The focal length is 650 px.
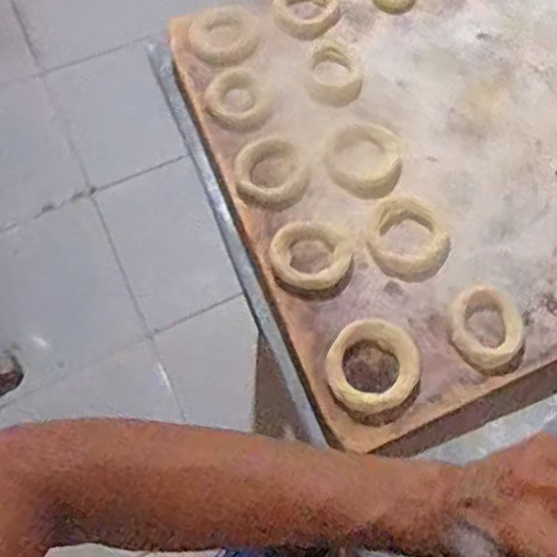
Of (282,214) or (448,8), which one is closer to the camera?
(282,214)

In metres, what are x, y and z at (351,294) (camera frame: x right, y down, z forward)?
(0.059, 0.012, 0.506)

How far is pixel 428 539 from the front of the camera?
1.125 feet

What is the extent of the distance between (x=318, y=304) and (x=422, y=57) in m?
0.258

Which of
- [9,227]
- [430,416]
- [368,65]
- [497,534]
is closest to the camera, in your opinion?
[497,534]

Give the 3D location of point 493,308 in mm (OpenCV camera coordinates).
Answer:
(167, 23, 482)

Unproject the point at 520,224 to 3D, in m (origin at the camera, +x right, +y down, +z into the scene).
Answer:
(0.201, -0.045, 0.511)

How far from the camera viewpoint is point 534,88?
1.834ft

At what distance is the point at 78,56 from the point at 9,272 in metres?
0.636

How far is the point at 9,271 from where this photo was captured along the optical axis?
1.602 meters

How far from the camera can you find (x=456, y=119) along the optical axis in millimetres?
554

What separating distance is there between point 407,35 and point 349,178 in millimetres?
172

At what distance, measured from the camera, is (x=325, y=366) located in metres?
0.478

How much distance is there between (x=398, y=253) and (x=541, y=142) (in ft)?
0.564

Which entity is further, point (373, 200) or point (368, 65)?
point (368, 65)

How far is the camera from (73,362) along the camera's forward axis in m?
1.533

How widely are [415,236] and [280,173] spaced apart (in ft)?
0.407

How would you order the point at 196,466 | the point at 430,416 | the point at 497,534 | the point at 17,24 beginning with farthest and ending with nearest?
the point at 17,24 → the point at 430,416 → the point at 196,466 → the point at 497,534

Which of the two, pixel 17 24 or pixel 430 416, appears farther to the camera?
pixel 17 24

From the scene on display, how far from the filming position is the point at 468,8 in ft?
1.970

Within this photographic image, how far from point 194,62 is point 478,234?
11.87 inches

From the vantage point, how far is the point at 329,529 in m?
0.350

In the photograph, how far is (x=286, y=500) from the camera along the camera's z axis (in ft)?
1.159
